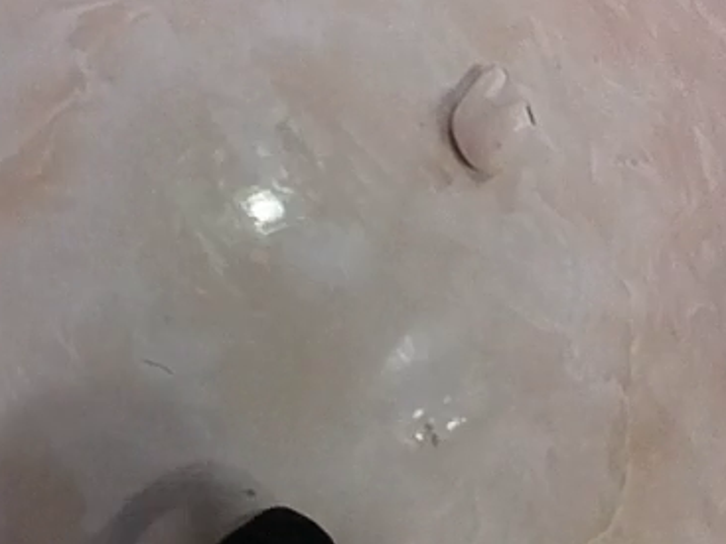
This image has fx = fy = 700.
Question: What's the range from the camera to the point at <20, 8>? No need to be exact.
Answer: 11 cm

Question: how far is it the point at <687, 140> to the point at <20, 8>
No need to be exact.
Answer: 19 cm

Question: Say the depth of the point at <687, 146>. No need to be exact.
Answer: 21 cm

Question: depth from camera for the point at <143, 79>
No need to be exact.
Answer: 12 cm

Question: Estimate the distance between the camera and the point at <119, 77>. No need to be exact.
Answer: 12 cm

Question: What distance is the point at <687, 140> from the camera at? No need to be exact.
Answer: 21 cm

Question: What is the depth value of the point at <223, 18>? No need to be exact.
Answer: 13 cm

